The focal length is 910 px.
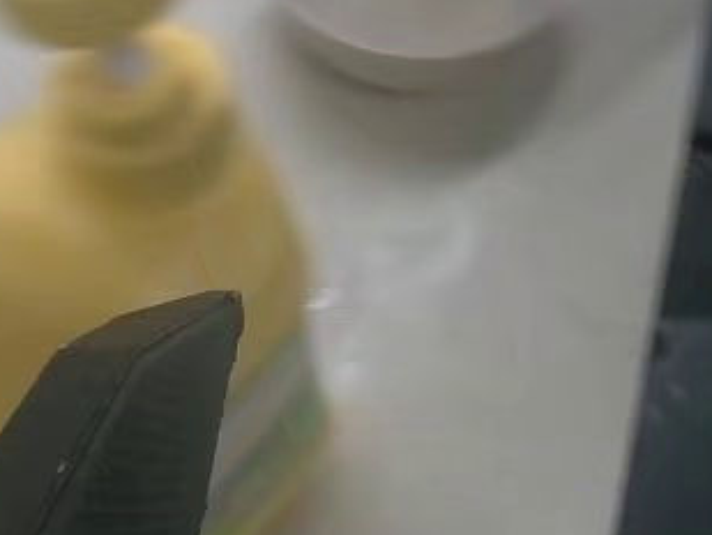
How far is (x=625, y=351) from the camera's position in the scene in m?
0.34

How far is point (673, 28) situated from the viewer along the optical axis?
40.1cm

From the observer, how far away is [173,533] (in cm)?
8.3

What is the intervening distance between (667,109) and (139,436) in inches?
14.02

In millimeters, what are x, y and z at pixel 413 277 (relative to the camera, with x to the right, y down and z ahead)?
(24, 4, 364)

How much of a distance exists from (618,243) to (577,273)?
0.074 feet

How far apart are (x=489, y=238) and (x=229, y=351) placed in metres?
0.28

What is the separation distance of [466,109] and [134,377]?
0.33m

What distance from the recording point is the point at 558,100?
39.1cm

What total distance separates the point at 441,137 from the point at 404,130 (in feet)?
0.05

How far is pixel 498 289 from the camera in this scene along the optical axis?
35.9 cm

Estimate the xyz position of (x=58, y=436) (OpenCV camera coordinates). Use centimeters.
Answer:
(-2.1, 1.2, 7.0)

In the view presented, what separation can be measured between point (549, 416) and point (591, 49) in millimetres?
170

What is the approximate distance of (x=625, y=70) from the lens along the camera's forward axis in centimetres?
39.5

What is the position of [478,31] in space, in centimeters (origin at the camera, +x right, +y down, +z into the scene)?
(5.5, -10.7, 40.5)

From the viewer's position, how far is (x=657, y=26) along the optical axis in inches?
15.81

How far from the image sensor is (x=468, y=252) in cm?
36.7

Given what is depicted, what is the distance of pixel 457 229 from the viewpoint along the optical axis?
37.1cm
